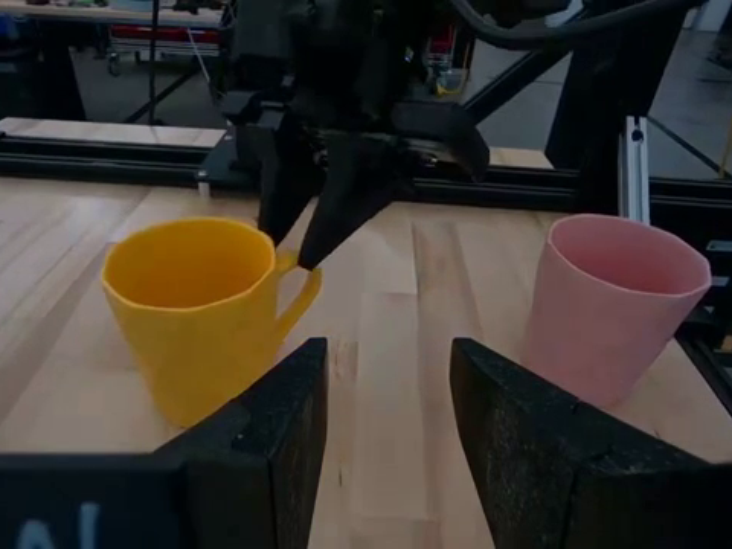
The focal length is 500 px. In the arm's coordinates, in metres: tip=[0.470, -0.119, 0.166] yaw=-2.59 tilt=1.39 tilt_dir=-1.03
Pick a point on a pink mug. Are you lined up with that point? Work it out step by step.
Pink mug: at (618, 305)
Where the gripper would land if lowered vertically: below the picture
Offset right in the picture ≈ 0.137 m
Offset up in the picture ≈ 0.135 m
Picture right, in the arm's axes = (cos(yaw), sin(yaw)) = (cos(-2.59), sin(-2.59)) = (-0.852, -0.524)
Picture up, in the arm's axes = (-sin(yaw), cos(yaw)) = (0.524, -0.852)
Move = offset right × picture right + offset up × picture up = 0.137 × (-0.852, -0.524) + 0.135 × (0.524, -0.852) = (-0.046, -0.187) m
Goal = tip + move = (0.470, -0.119) + (-0.046, -0.187) = (0.424, -0.306) m
Distance to move = √((-0.046)² + (-0.187)²) = 0.193 m
Lined up (within 0.02 m)? 0.193 ≥ 0.02, so no
